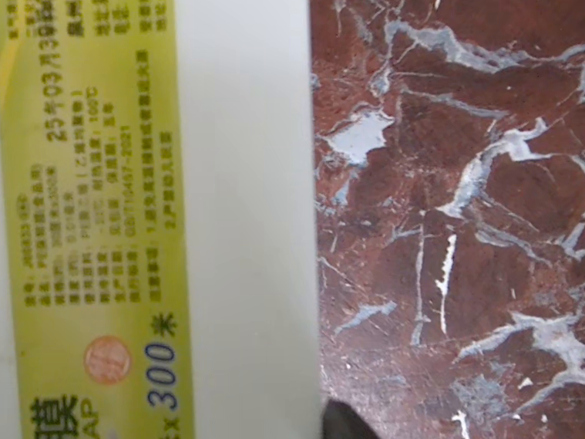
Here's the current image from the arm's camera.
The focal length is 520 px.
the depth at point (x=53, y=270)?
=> 79 mm
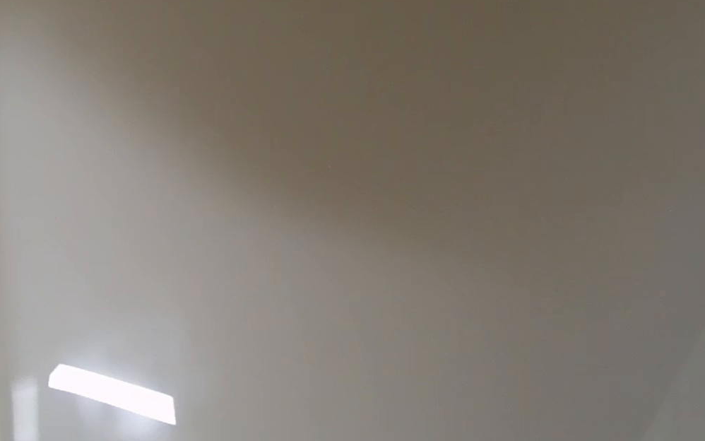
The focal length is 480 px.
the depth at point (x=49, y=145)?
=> 144 mm
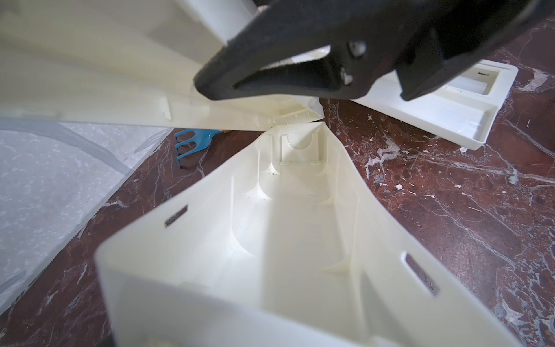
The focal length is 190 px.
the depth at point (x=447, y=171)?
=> 310 mm
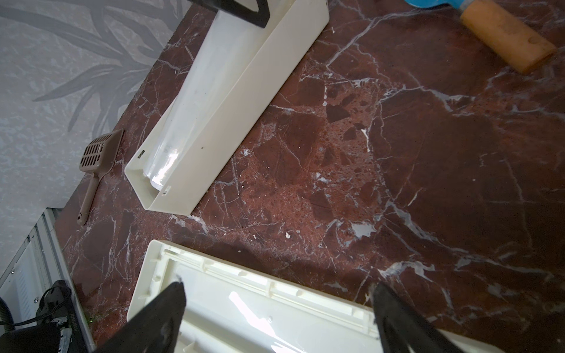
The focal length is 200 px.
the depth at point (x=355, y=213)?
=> 202 mm
